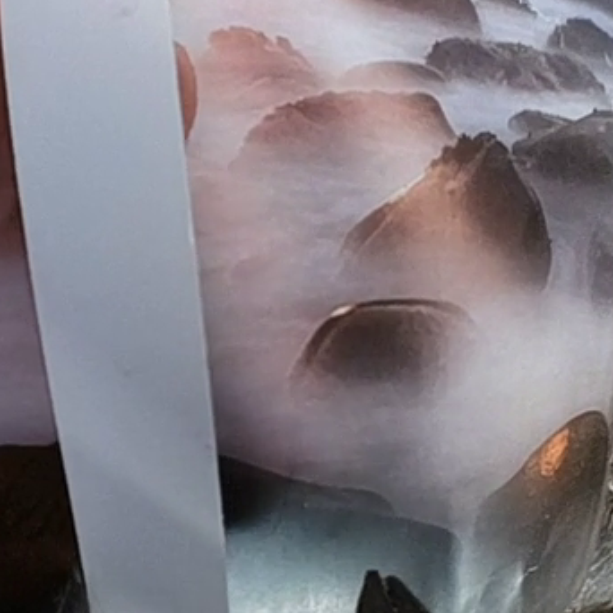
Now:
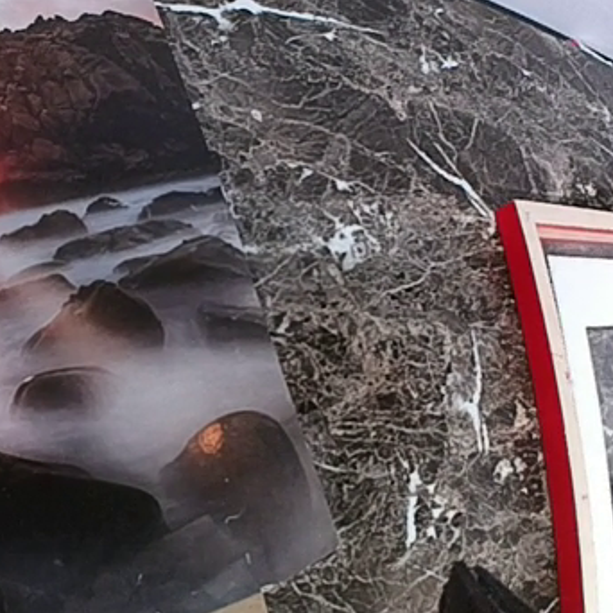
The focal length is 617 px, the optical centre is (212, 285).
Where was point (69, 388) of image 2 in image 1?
[405, 339]
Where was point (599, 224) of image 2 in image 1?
out of view
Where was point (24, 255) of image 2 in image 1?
[377, 32]
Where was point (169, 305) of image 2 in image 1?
[564, 215]
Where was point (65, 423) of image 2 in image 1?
[382, 412]
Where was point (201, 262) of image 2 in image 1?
[606, 154]
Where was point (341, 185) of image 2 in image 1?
out of view
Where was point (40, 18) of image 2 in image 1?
out of view
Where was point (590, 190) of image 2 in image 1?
out of view
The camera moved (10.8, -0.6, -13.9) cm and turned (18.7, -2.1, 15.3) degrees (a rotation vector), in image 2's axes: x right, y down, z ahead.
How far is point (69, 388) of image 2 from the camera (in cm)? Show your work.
In image 1: (405, 339)
Lens distortion: too large to triangulate
Depth ≈ 24.6 cm
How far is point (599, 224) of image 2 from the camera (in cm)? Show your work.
In image 1: out of view, so can't triangulate
Depth ≈ 38.9 cm
